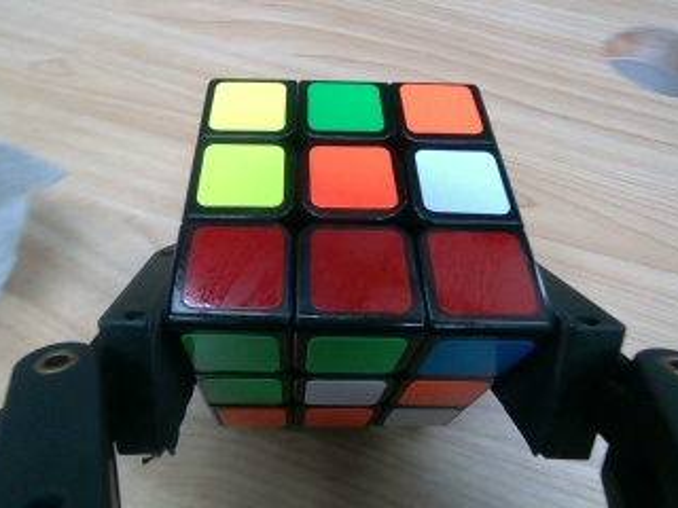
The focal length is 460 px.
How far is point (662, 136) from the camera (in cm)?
17.1
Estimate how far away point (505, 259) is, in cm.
7.2
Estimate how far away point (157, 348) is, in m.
0.068
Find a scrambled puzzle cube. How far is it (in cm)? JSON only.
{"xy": [348, 202], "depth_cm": 7.7}
